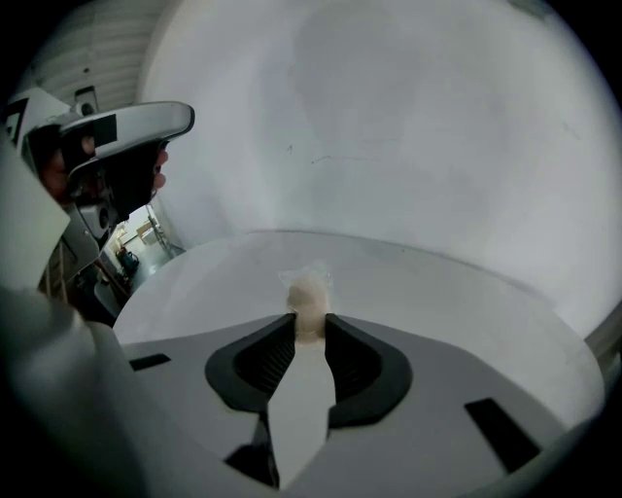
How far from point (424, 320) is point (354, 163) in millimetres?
291

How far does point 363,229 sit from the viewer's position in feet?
1.091

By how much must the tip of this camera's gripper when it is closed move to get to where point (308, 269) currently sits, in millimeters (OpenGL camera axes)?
(-1, 4, -177)

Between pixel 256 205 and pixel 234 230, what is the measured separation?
0.258 m

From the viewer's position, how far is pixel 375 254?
294 mm

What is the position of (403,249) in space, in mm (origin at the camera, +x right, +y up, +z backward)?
(199, -11, -294)

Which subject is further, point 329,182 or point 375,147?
point 329,182

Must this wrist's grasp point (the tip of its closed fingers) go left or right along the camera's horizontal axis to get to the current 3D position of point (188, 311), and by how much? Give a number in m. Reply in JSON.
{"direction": "left", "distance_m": 0.233}

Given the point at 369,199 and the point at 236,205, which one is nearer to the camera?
the point at 369,199

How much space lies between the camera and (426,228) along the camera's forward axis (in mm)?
256

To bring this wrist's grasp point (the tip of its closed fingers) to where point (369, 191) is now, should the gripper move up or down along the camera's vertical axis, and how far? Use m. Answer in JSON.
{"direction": "up", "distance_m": 0.161}

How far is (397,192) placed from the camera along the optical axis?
250 millimetres

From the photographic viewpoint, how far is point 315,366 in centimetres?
14.5

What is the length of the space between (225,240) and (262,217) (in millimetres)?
146

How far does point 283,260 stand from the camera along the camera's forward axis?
0.319 meters

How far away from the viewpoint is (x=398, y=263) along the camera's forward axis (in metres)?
0.264

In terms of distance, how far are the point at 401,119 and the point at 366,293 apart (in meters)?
0.292

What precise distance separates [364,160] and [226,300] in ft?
1.202

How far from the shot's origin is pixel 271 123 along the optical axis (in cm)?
28.4

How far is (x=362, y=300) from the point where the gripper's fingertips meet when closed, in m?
0.139

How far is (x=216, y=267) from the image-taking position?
32.5 centimetres

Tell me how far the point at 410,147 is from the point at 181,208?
60.81 inches

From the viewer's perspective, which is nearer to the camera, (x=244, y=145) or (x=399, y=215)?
(x=399, y=215)

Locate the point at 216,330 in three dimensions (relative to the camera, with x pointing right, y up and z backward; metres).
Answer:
(-0.154, -0.136, -0.191)

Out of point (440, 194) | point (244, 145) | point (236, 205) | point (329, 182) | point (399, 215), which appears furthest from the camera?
point (236, 205)

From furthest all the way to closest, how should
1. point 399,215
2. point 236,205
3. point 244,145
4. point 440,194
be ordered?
point 236,205
point 244,145
point 399,215
point 440,194

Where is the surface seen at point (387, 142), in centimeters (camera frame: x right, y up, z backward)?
(12.8, 17.7, -21.0)
